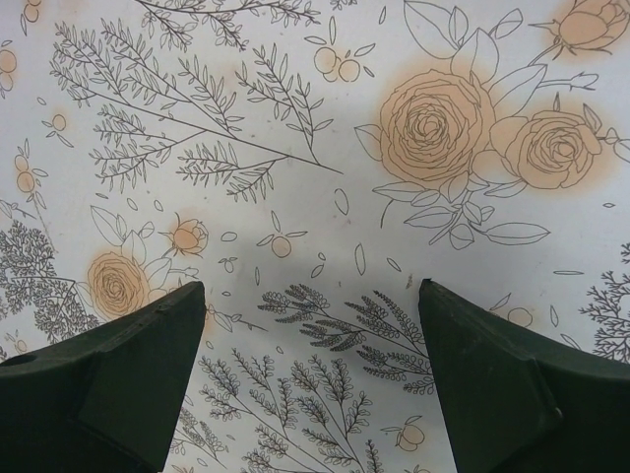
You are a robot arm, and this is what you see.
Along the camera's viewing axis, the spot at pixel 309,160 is 0.157 meters out.
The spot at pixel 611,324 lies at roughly 0.135 meters from the camera.
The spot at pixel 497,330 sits 0.094 meters from the camera.
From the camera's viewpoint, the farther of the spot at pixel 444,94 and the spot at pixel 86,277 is the spot at pixel 86,277.
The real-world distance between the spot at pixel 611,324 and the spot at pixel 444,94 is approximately 0.101 meters.
